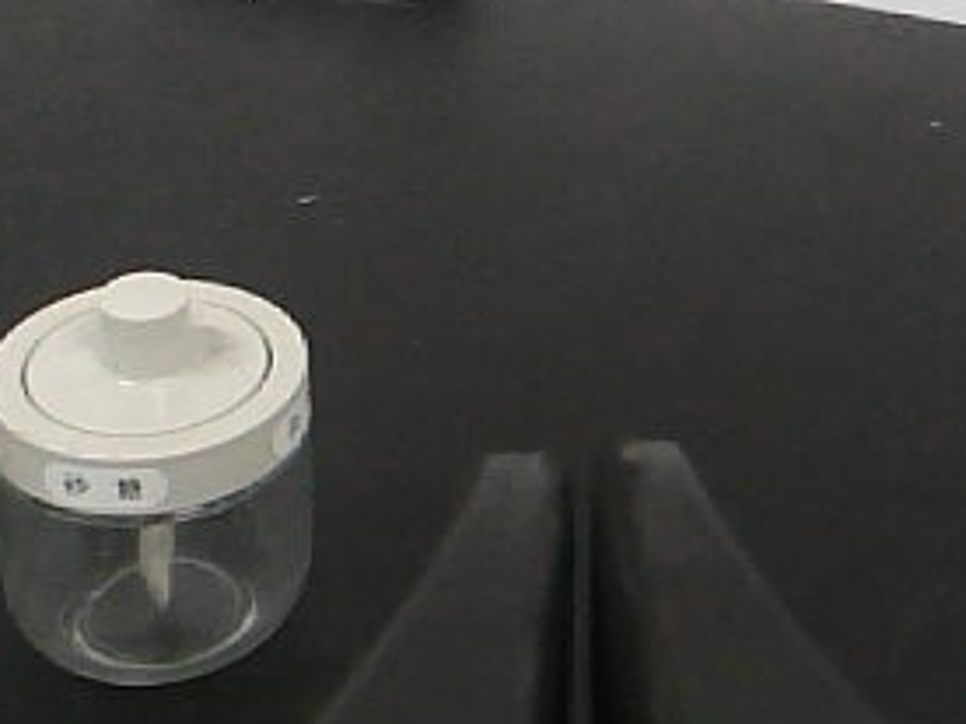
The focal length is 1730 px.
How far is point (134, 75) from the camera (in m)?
0.782
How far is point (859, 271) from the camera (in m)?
0.661
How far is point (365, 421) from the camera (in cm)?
56.2
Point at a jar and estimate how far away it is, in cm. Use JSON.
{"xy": [152, 393], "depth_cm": 42.9}
